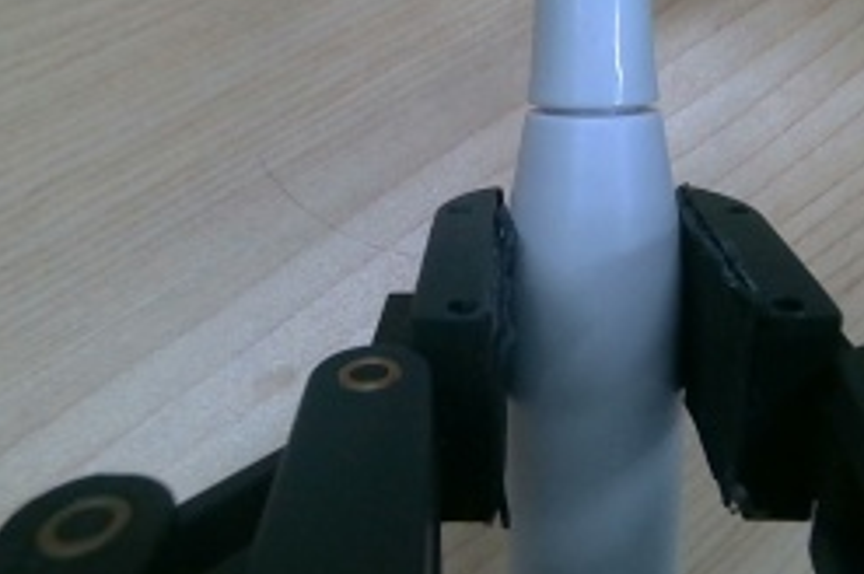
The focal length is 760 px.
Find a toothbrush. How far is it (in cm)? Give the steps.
Position in the image: (596, 439)
Edge pixels: (512, 210), (673, 210)
Span in pixels = 673 − 512 = 161 px
True span ≈ 2.0 cm
Distance = focal length × true span / span in pixels = 760 × 2.0 / 161 = 9.4 cm
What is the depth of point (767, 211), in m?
0.170
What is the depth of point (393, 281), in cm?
16.3
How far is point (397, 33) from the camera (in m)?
0.176
